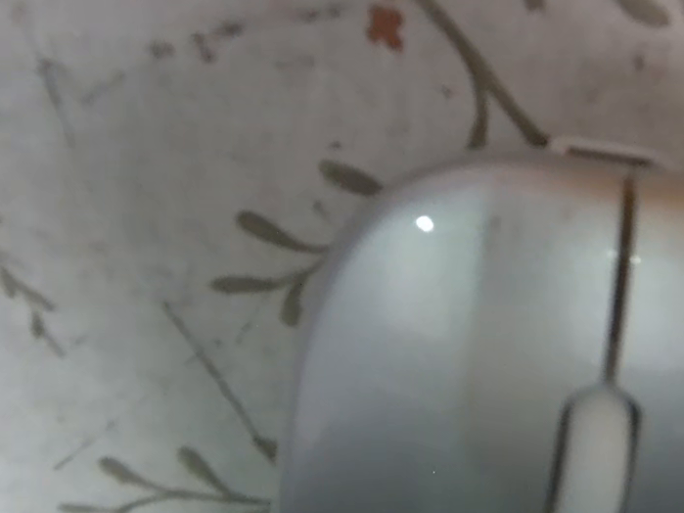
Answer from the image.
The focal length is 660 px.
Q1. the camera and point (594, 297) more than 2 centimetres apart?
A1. Yes.

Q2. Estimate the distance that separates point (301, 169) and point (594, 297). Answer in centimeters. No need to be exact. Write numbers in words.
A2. Three centimetres.

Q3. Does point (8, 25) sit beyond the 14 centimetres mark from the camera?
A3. No.

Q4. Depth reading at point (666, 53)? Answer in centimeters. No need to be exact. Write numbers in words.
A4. Six centimetres.

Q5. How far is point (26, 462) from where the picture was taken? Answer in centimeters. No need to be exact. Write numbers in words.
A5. Nine centimetres.

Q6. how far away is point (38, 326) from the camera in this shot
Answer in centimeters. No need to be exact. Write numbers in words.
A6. Eight centimetres.

